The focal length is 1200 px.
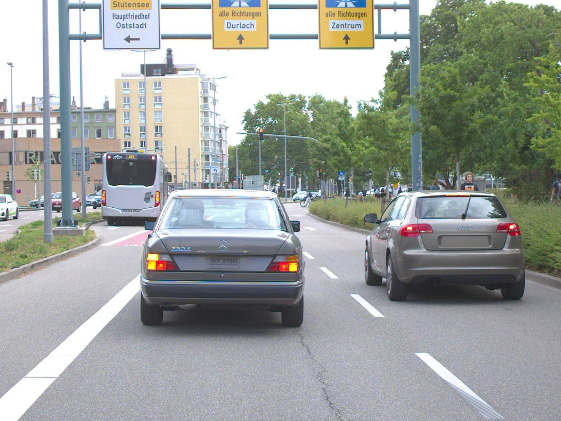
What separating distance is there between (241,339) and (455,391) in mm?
3210

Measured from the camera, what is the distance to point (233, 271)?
36.8 ft

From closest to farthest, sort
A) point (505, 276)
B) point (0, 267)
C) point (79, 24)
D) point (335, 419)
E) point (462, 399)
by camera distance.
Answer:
point (335, 419), point (462, 399), point (505, 276), point (0, 267), point (79, 24)

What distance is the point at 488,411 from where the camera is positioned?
817 cm

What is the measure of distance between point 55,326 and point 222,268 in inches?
88.0

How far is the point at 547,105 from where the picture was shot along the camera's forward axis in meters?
62.8

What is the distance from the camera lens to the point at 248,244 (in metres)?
11.2

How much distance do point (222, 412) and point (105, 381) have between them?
1.46m

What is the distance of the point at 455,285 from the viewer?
14652 millimetres

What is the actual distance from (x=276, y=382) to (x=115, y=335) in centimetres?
306

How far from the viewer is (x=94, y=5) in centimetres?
3594

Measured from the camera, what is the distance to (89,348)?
1085 cm

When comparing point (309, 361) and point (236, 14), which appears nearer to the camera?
point (309, 361)

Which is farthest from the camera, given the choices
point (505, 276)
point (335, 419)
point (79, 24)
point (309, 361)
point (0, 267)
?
point (79, 24)

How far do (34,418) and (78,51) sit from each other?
1154 inches

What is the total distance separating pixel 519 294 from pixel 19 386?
8.29 meters

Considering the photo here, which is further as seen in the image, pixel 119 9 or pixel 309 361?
pixel 119 9

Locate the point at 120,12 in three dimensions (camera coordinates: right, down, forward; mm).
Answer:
(-4799, -5866, 35938)

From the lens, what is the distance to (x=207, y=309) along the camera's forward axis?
11318mm

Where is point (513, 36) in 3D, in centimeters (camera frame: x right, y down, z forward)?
(1356, -1002, 6973)

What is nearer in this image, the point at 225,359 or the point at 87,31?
the point at 225,359

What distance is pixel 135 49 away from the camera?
36.1 meters

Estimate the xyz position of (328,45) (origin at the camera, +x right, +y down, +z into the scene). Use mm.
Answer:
(1448, -4950, 36316)
